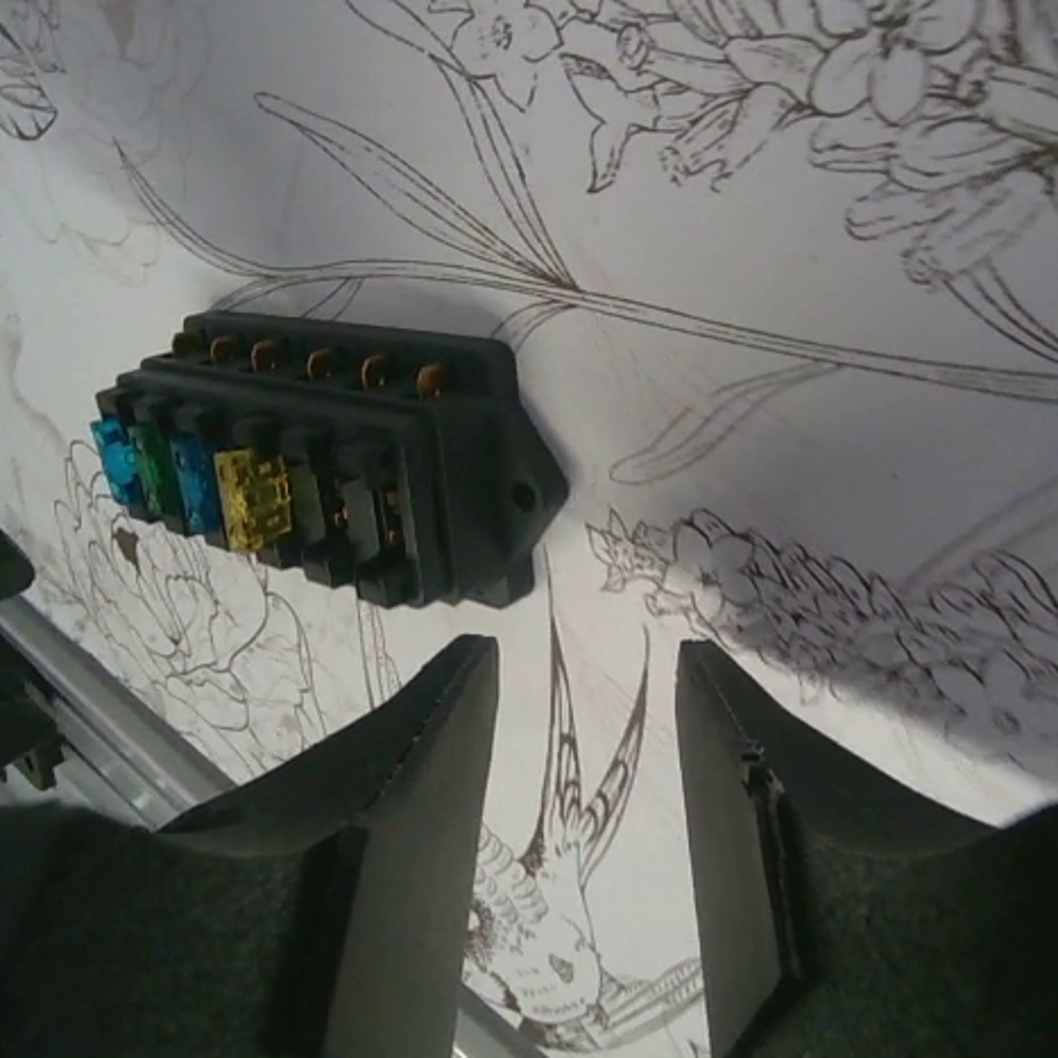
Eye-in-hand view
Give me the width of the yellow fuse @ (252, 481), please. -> Best guess: 1.2 centimeters.
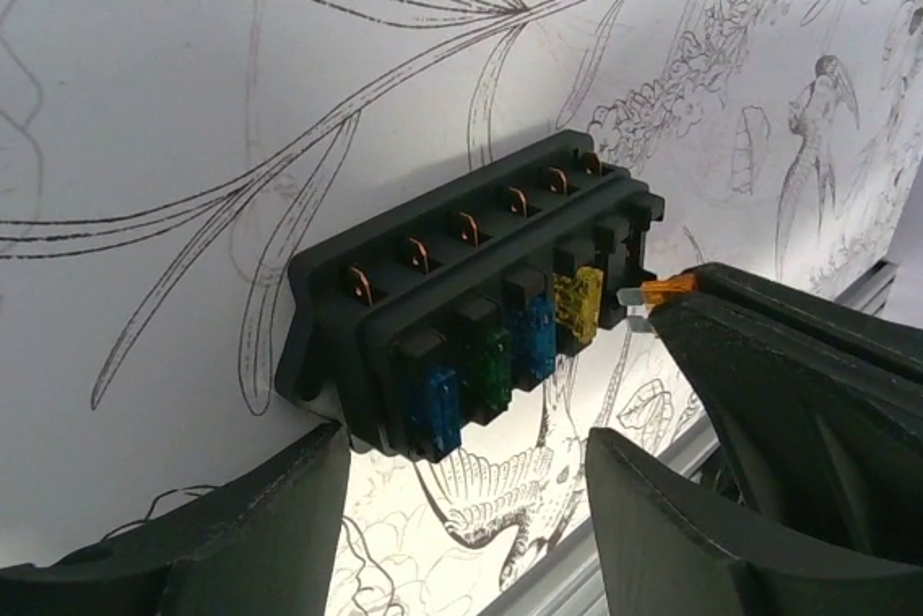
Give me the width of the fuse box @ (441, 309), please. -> Best guess: 5.0 centimeters.
